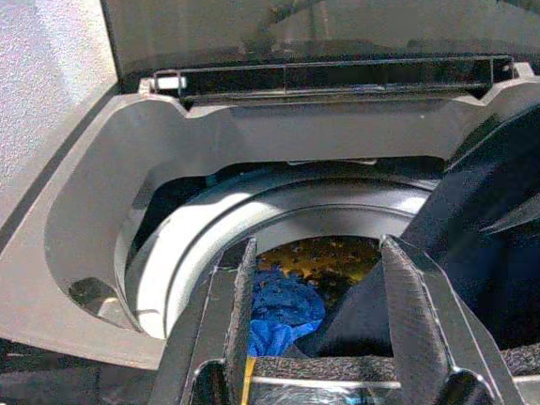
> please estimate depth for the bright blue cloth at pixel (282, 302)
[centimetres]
62.6 centimetres
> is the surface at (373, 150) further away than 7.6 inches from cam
Yes
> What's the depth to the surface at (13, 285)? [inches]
7.3 inches
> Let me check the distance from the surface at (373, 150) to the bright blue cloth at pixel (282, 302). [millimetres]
320 millimetres
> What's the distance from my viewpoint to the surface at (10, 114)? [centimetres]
45.4 centimetres
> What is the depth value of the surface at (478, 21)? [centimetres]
37.6 centimetres
